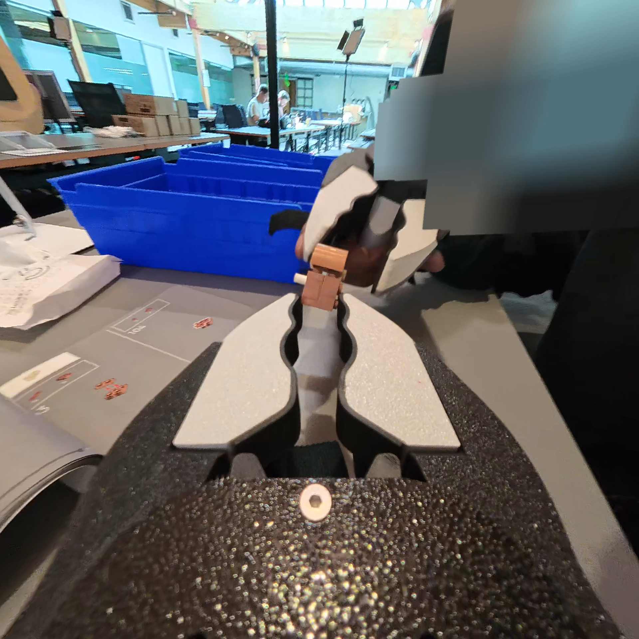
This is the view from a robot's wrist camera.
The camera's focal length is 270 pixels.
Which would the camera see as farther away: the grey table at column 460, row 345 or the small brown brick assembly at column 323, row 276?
The grey table

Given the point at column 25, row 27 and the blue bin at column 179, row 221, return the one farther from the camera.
The point at column 25, row 27

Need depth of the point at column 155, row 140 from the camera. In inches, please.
79.4 inches

